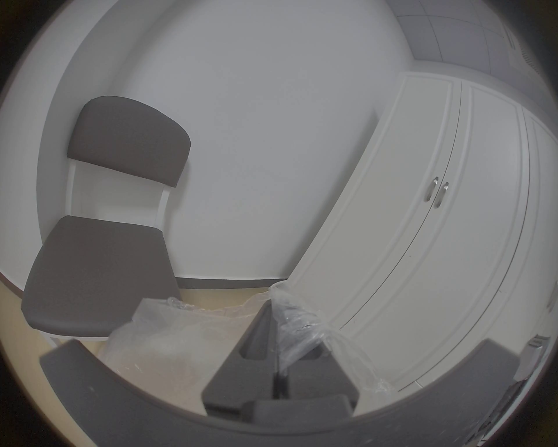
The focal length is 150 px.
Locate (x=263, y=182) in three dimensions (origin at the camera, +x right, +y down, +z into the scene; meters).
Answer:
(-0.074, -0.198, 0.712)

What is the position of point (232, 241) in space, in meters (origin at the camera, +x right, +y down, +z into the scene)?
(-0.250, 0.099, 0.795)

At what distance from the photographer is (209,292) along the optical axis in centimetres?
84.3

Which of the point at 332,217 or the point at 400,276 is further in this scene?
the point at 332,217

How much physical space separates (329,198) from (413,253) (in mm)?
681

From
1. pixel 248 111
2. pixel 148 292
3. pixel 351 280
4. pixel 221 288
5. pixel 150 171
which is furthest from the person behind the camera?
pixel 221 288

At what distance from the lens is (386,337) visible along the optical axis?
0.42 metres

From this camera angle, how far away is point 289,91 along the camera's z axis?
0.53m

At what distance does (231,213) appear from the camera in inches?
27.75

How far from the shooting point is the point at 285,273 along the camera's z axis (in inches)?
48.18

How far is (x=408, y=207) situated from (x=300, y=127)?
60.0cm

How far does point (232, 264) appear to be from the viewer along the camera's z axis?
34.54 inches

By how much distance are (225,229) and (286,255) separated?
541 millimetres

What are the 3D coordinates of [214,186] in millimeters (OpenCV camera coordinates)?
(-275, -157, 600)

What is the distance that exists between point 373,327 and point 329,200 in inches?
32.22

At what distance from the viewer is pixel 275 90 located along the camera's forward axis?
0.50 m

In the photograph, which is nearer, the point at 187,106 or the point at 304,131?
the point at 187,106

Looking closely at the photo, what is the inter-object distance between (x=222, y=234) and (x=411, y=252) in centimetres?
84.2

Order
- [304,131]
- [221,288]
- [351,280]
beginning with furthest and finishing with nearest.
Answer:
[221,288] → [304,131] → [351,280]

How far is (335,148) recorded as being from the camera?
82.8 centimetres

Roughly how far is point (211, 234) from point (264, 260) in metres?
0.43

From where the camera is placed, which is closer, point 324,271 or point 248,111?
point 248,111

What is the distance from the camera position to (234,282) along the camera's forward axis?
0.96m
